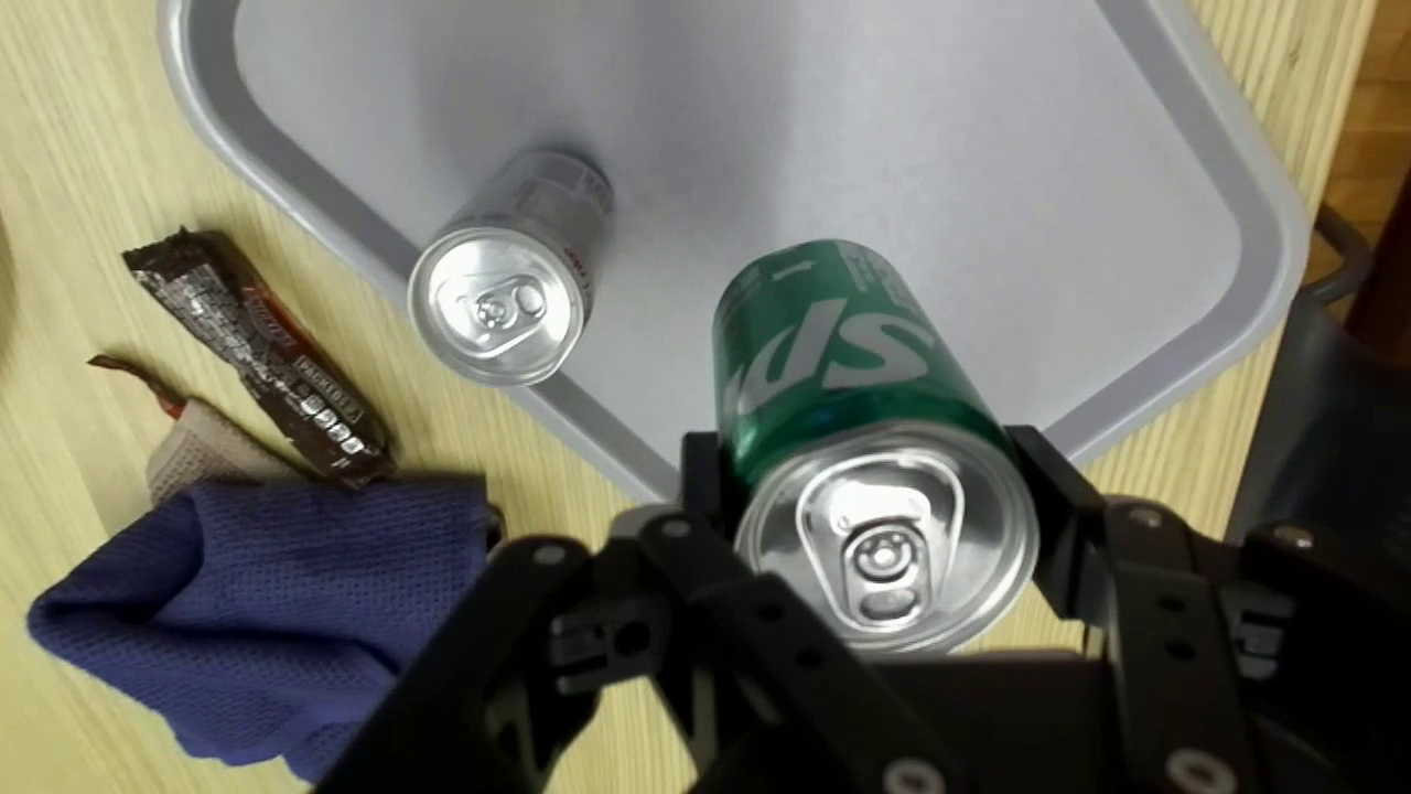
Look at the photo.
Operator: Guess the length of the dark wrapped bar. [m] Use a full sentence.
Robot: Lengthwise, the dark wrapped bar comes in at around 0.132 m.
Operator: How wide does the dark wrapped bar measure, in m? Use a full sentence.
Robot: Side to side, the width of the dark wrapped bar is about 0.033 m.
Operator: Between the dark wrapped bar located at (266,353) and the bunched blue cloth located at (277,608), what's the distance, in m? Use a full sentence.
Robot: The real-world distance between the dark wrapped bar and the bunched blue cloth is approximately 0.117 m.
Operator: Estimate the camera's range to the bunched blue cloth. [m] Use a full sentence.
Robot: The distance between the lens and the bunched blue cloth is 0.366 m.
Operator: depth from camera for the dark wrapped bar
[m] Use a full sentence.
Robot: The dark wrapped bar appears at a camera distance of 0.343 m.
